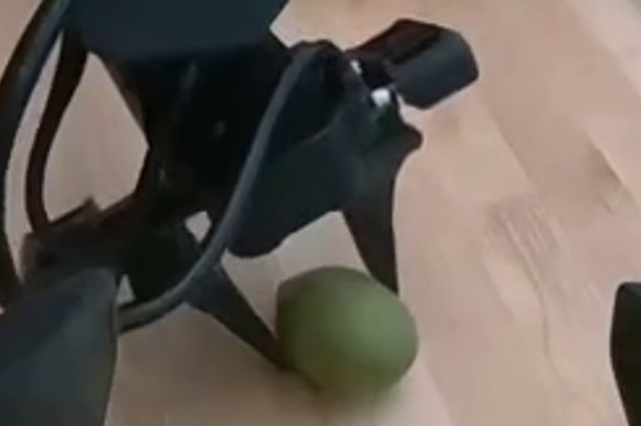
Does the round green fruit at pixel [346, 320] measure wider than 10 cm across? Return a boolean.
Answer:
false
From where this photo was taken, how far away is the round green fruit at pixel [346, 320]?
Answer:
328 mm from the camera.
